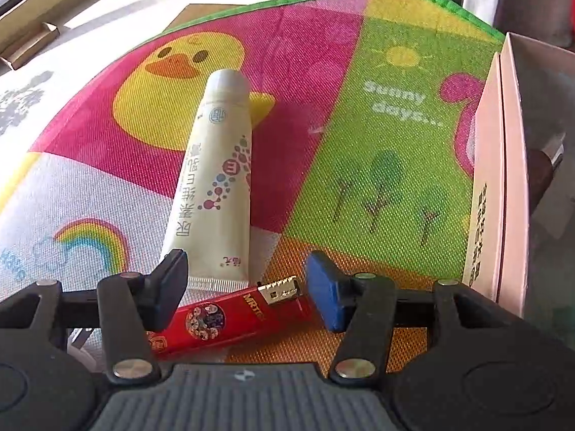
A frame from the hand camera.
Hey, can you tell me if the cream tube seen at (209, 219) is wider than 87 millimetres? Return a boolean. false
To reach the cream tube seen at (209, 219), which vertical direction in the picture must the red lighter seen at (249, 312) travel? up
